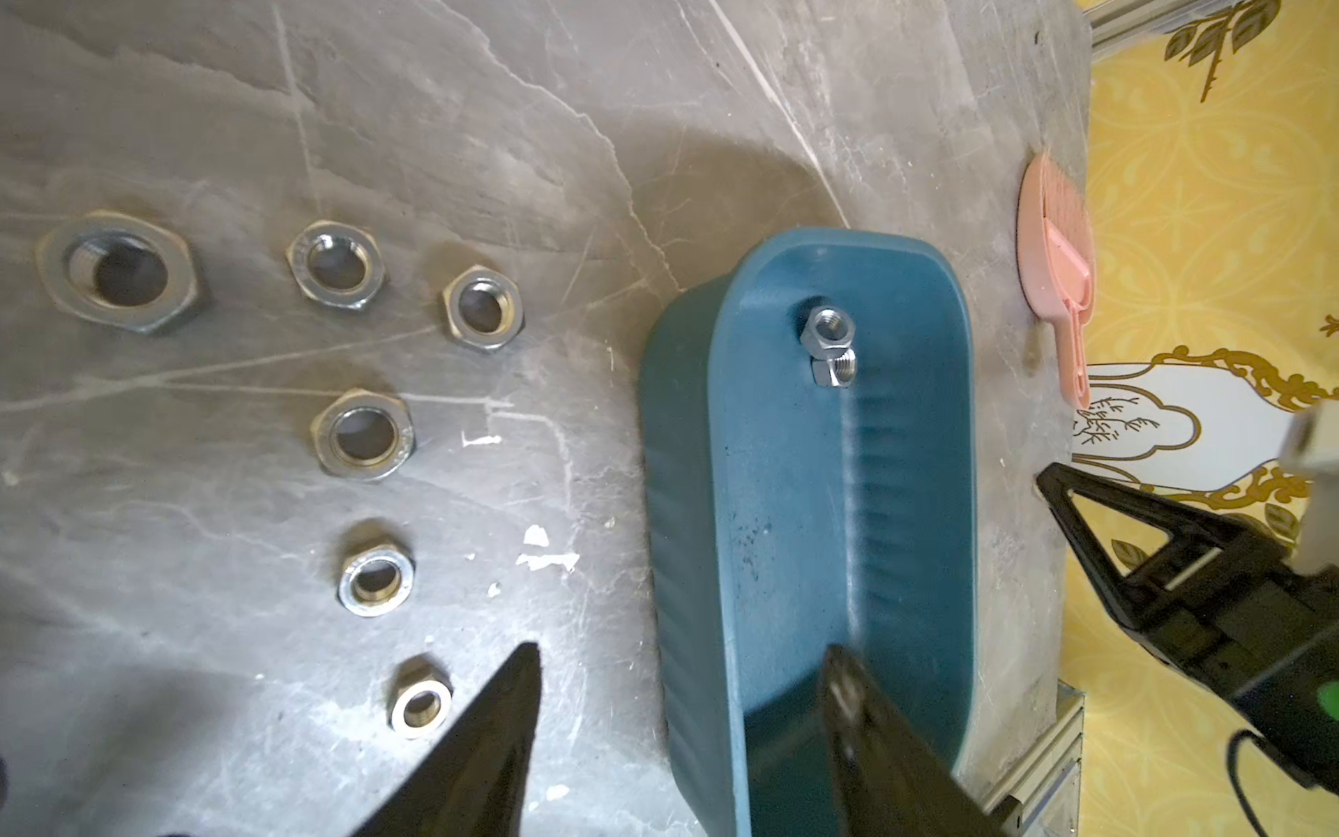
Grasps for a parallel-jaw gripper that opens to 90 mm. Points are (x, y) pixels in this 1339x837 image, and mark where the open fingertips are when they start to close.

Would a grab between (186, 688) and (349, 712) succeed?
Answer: No

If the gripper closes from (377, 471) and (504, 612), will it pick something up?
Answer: No

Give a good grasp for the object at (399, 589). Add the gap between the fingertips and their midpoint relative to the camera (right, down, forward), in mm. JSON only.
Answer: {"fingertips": [[290, 600], [453, 552]], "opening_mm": 42, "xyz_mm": [-90, 48, 143]}

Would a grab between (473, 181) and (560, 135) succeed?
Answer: No

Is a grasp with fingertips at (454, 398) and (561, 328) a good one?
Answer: No

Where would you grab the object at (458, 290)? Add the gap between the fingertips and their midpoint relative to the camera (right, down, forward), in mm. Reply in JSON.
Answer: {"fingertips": [[418, 347], [532, 278]], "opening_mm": 44, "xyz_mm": [-64, -30, 156]}

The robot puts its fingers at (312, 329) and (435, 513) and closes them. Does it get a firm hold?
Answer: Yes

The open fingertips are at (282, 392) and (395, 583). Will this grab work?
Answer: No

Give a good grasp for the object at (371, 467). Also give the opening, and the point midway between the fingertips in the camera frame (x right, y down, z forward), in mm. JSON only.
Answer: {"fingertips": [[265, 461], [446, 407]], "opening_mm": 47, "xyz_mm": [-92, 7, 139]}

